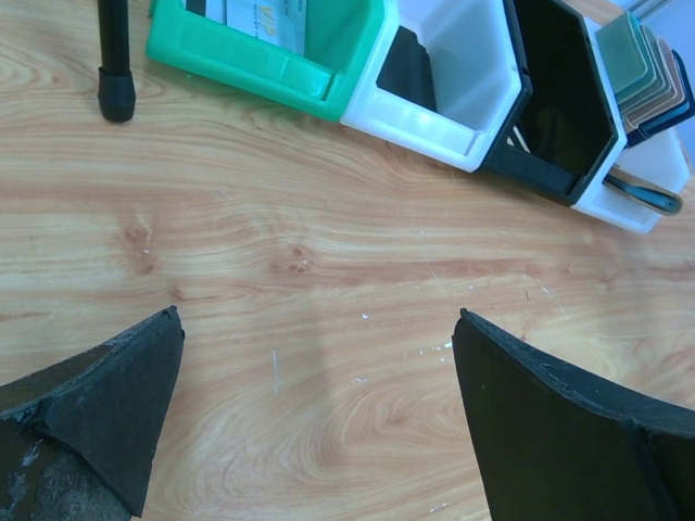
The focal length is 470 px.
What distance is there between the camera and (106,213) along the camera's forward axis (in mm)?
230

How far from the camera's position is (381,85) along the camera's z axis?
360 millimetres

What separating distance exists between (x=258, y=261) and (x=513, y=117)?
21.1 centimetres

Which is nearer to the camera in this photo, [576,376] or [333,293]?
[576,376]

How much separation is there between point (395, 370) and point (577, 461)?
0.710 ft

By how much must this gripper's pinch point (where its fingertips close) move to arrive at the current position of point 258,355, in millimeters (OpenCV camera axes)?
(-38, 32, 99)

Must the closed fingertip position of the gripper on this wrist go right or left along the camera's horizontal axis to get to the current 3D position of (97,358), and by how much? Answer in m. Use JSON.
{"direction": "left", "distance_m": 0.044}

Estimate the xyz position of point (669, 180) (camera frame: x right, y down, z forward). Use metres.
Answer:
(0.308, -0.077, 0.464)

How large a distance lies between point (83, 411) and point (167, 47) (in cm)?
21.8

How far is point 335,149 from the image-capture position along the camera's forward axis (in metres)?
0.33

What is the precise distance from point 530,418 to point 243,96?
0.882ft

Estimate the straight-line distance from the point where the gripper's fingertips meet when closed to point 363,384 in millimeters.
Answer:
141

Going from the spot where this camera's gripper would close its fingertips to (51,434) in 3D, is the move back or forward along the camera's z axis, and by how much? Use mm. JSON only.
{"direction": "back", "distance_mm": 76}

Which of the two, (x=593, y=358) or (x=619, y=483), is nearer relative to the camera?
(x=619, y=483)

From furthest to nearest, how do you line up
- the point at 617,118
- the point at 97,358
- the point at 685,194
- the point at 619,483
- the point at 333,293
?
the point at 685,194
the point at 617,118
the point at 333,293
the point at 97,358
the point at 619,483

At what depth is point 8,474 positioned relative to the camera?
0.205 feet

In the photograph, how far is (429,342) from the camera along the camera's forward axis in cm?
31.7

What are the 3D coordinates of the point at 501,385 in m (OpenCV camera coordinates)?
(0.036, 0.030, 0.113)

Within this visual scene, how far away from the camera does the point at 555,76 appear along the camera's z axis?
45.8cm

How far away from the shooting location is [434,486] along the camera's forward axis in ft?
0.92

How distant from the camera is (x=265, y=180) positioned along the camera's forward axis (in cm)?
28.9

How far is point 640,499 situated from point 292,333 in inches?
8.29

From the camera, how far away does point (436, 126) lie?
0.33 meters

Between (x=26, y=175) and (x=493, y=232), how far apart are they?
1.080 feet

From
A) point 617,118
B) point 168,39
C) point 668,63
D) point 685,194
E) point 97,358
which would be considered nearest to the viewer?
point 97,358

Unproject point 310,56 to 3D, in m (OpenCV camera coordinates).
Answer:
(-0.027, -0.143, 0.330)

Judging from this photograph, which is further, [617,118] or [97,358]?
[617,118]
